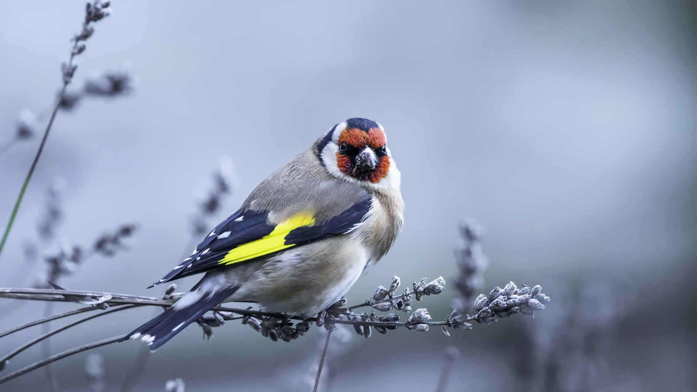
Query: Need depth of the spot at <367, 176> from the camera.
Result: 0.417 meters
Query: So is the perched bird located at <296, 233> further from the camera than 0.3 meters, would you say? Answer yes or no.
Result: Yes
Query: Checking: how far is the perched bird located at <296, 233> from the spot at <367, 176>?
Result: 0.056 meters
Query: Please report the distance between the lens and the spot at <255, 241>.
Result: 0.370 meters
